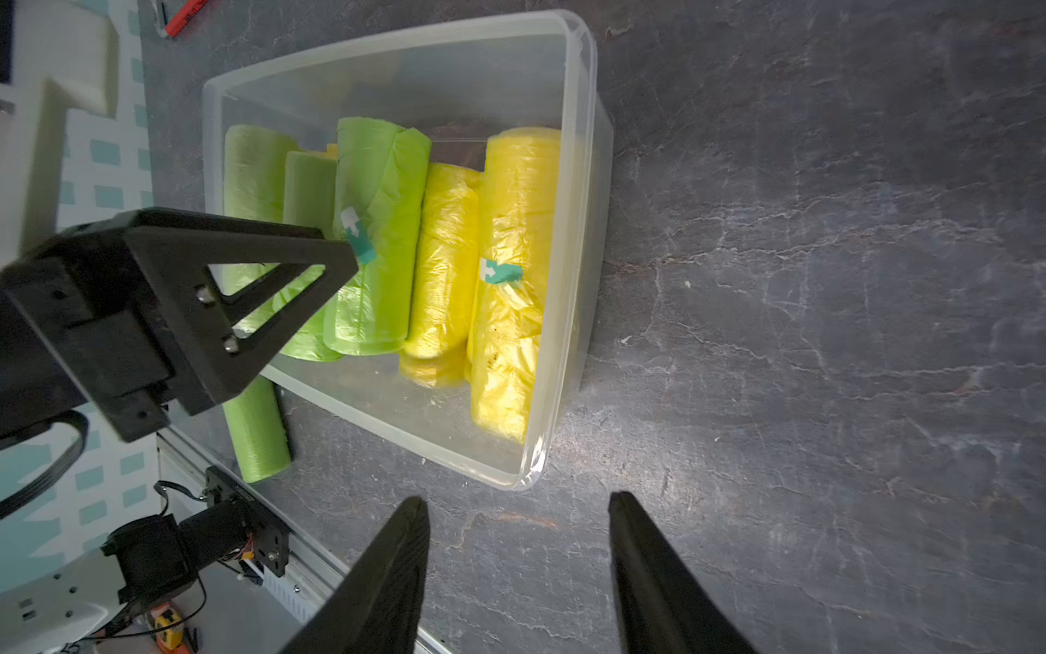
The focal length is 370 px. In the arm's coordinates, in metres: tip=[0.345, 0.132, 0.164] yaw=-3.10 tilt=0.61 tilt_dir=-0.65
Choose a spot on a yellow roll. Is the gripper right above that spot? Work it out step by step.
Yellow roll: pixel (521, 173)
Going straight down, the gripper lands at: (634, 381)
Offset right in the picture ≈ -0.033 m
Offset up in the picture ≈ 0.101 m
Picture right, in the arm's axes = (cos(yaw), sin(yaw)) = (cos(-3.10), sin(-3.10)) = (-0.999, -0.042)
Picture up, in the arm's axes = (-sin(yaw), cos(yaw)) = (0.042, -0.999)
Move = offset right * picture right + offset up * picture up = -0.033 * (-0.999, -0.042) + 0.101 * (0.042, -0.999) = (0.037, -0.100) m
Goal = tip + move = (0.345, 0.132) + (0.037, -0.100) = (0.382, 0.032) m
Distance to move = sqrt(0.037^2 + (-0.100)^2) = 0.107 m
Lined up (within 0.02 m)? 0.107 >= 0.02, so no
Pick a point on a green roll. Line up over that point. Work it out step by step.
Green roll: pixel (383, 153)
Going straight down, the gripper lands at: (634, 381)
Offset right in the picture ≈ -0.123 m
Offset up in the picture ≈ 0.124 m
Picture right, in the arm's axes = (cos(yaw), sin(yaw)) = (cos(-3.10), sin(-3.10)) = (-0.999, -0.042)
Picture up, in the arm's axes = (-sin(yaw), cos(yaw)) = (0.042, -0.999)
Move = offset right * picture right + offset up * picture up = -0.123 * (-0.999, -0.042) + 0.124 * (0.042, -0.999) = (0.128, -0.119) m
Goal = tip + move = (0.345, 0.132) + (0.128, -0.119) = (0.473, 0.013) m
Distance to move = sqrt(0.128^2 + (-0.119)^2) = 0.175 m
Lined up before moving (within 0.02 m)? 0.175 >= 0.02, so no
